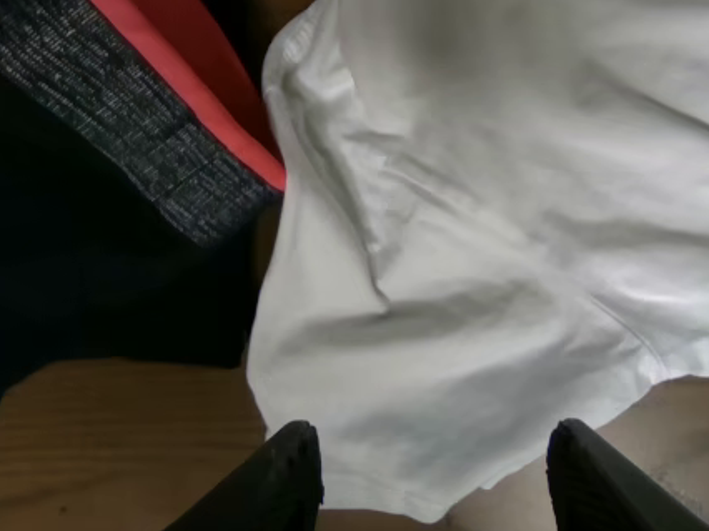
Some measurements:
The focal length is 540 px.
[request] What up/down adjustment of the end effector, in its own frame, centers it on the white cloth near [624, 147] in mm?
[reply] up: 14 mm
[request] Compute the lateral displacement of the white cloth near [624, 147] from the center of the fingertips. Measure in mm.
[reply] right: 80 mm
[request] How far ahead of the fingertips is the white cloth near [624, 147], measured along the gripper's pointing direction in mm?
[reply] about 153 mm
